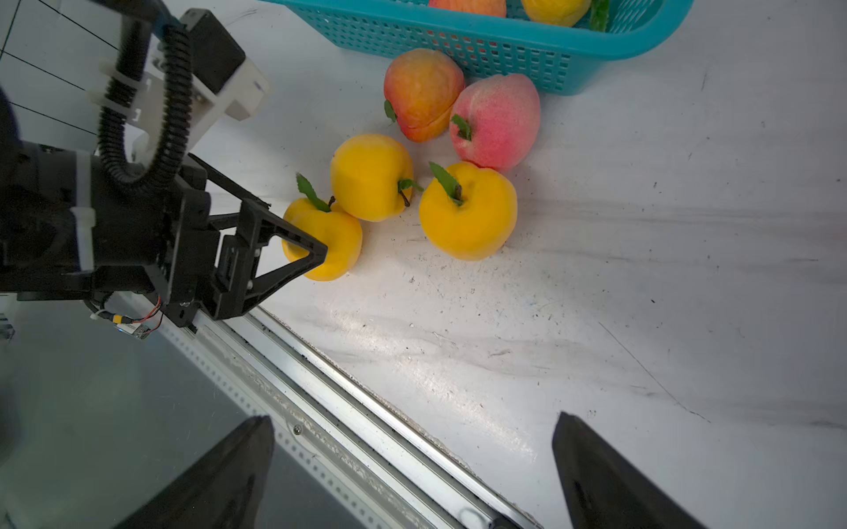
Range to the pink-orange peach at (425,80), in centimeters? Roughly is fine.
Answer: 25 centimeters
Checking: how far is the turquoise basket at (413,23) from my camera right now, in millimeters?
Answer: 212 millimeters
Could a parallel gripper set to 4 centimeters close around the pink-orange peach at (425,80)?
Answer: nope
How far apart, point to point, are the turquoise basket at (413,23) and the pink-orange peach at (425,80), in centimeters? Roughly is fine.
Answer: 4 centimeters
